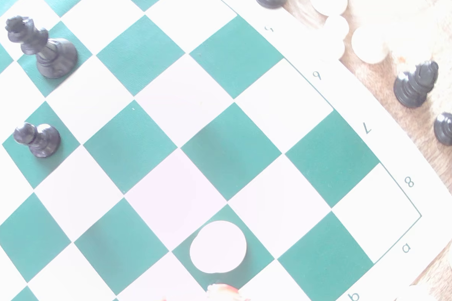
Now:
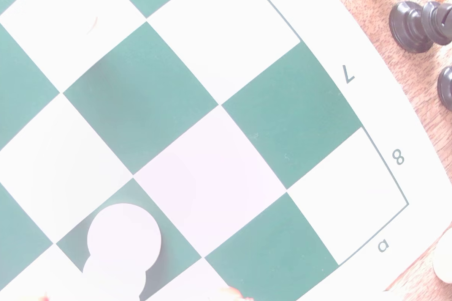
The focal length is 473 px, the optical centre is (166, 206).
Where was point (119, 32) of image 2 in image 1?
[216, 107]
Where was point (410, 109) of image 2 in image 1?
[414, 148]
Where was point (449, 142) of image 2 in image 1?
[448, 168]
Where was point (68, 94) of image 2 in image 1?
[183, 149]
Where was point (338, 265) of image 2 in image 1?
[373, 263]
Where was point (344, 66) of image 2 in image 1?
[364, 123]
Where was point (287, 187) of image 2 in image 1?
[331, 207]
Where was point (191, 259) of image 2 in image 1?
[267, 261]
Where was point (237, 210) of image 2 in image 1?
[298, 224]
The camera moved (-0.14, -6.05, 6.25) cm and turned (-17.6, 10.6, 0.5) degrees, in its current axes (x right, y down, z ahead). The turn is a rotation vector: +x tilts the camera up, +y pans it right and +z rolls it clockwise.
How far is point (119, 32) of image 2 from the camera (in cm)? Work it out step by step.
In image 1: (216, 107)
Lens distortion: too large to triangulate
Estimated depth ≈ 14.1 cm
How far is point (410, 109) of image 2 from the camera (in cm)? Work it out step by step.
In image 1: (414, 148)
Lens distortion: too large to triangulate
Estimated depth ≈ 14.5 cm
